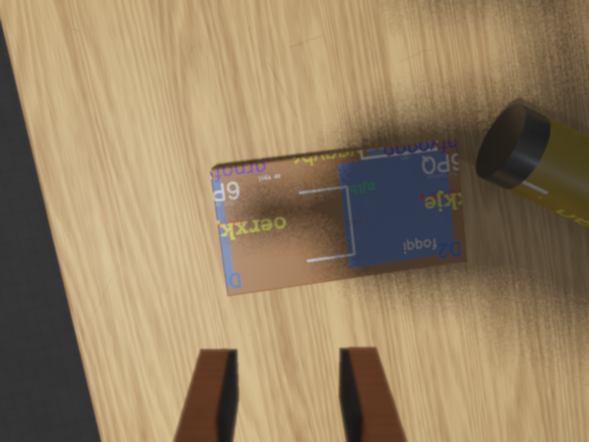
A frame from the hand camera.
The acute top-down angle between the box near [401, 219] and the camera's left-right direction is 7°.
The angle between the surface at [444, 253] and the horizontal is 0°.
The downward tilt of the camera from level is 81°.
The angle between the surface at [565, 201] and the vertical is 39°.
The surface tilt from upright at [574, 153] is 74°.
